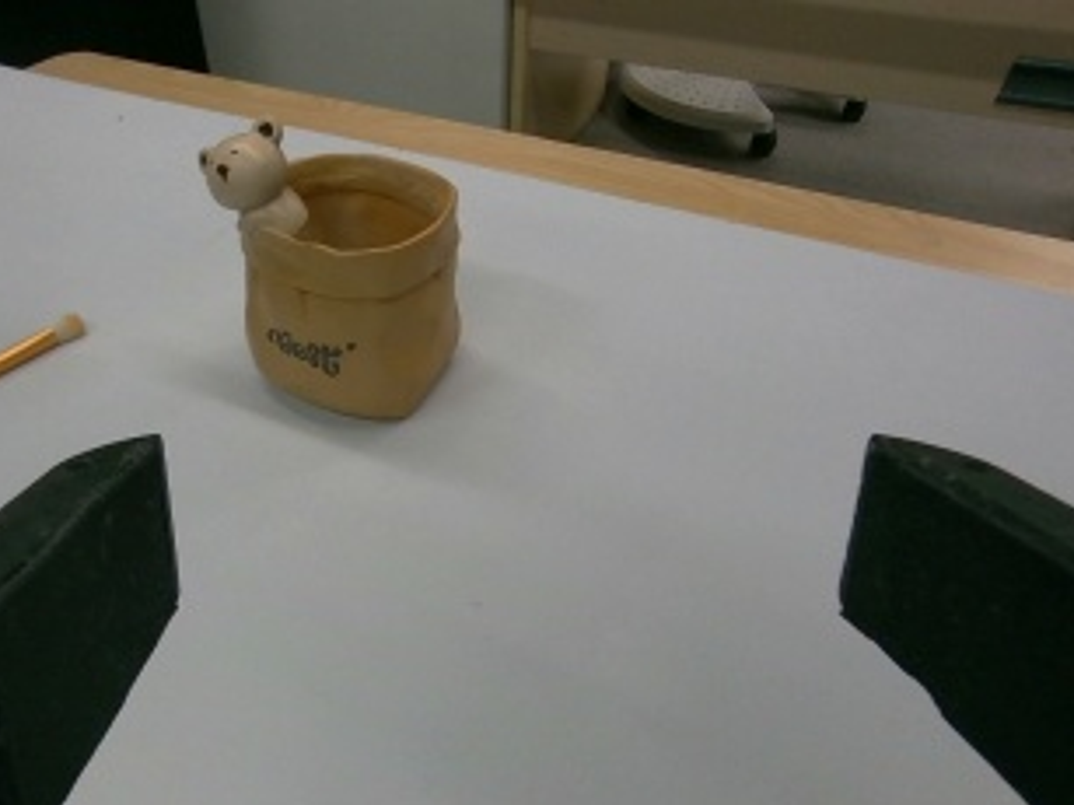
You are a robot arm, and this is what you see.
(1) Does the tan pouch measure wider than 0.05 m across? Write 1 for yes and 0 for no.
Solution: 1
(2) Given the gold-handled brush located at (68, 330) and the tan pouch, return the one closer to the camera.
Solution: tan pouch
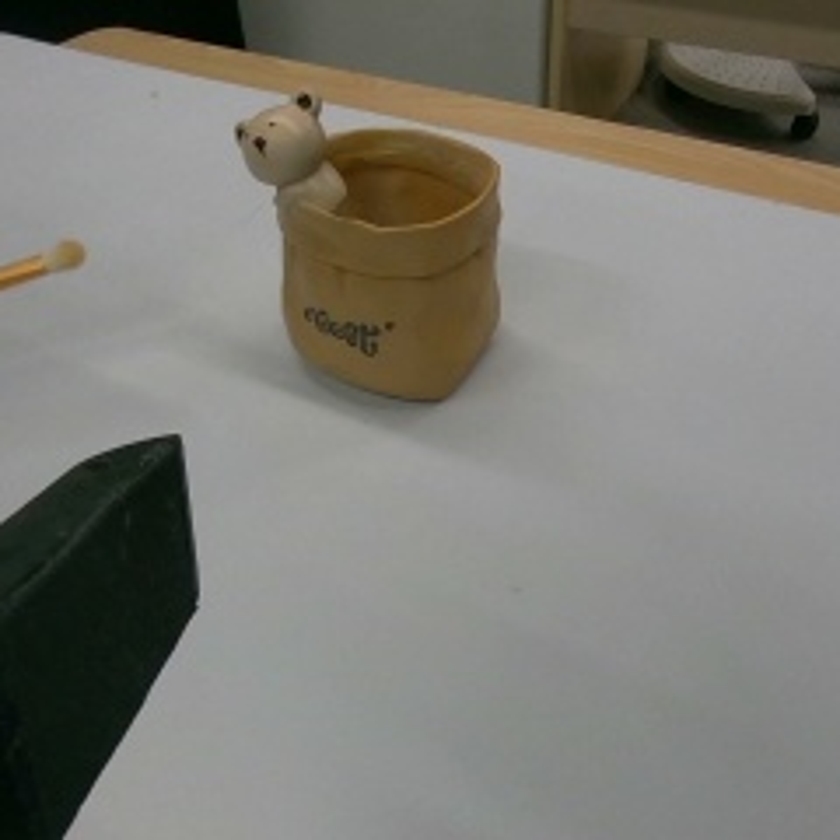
(3) Does the tan wooden cup measure wider than 0.1 m across? Write 1 for yes and 0 for no.
Solution: 0
(4) Given the gold-handled brush located at (61, 257) and the tan wooden cup, return the one closer to the camera.
Solution: tan wooden cup
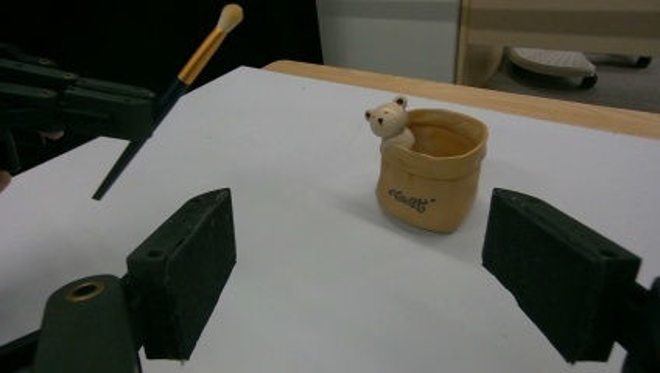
(5) Given the tan wooden cup and the gold-handled brush, return the one closer to the camera.
Solution: gold-handled brush
